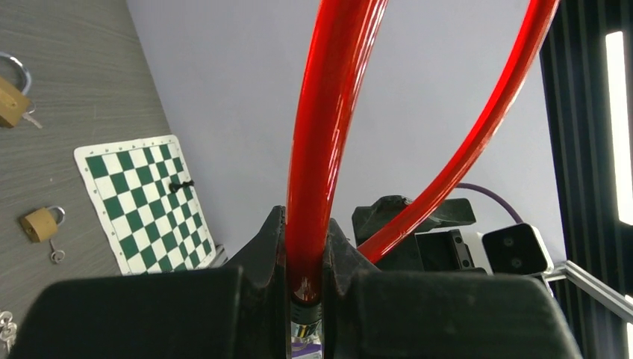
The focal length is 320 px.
the lock located at (40, 224) camera range	16.2 inches
object width the lock located at (40, 224)	2.2 inches
